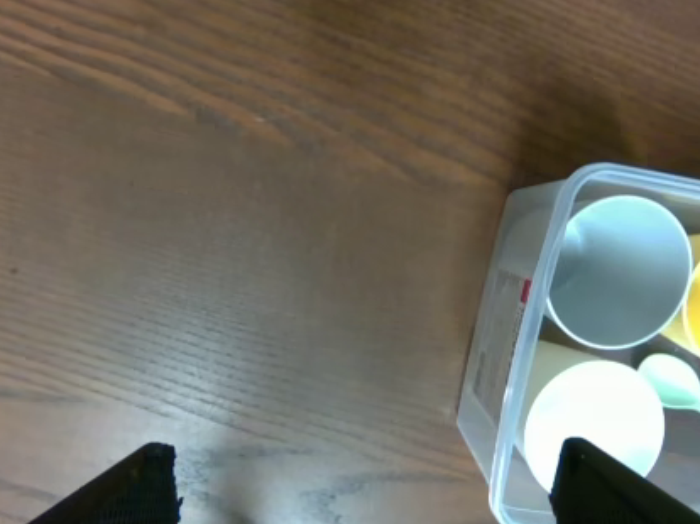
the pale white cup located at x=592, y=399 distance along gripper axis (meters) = 0.149
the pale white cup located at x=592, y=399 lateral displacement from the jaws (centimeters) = right: 12.0
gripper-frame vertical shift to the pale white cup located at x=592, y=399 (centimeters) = down: 10.6
